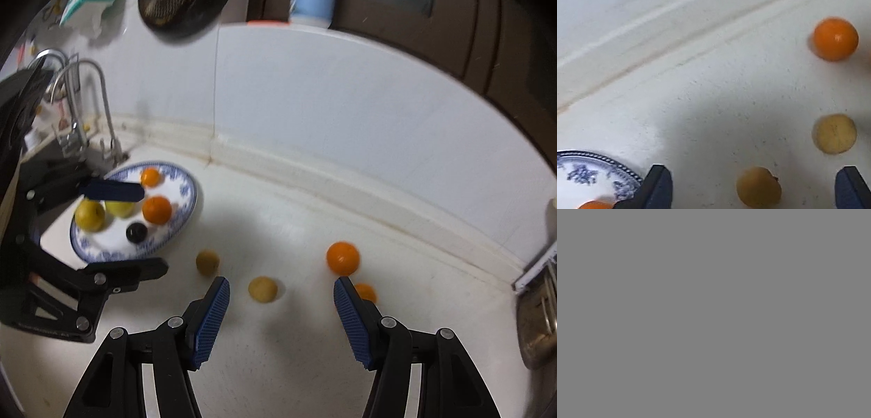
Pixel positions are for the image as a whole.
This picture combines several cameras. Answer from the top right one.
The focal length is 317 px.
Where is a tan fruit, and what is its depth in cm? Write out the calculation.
Position in the image: (758, 187)
Edges: (738, 196), (778, 181)
Apparent size = sqrt((778 - 738)^2 + (196 - 181)^2) = 43 px
Physical size: about 2.6 cm
Depth = focal length * physical size / apparent size = 317 * 2.6 / 43 = 19.2 cm
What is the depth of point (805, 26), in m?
0.319
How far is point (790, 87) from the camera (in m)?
0.263
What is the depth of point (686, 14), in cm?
30.4
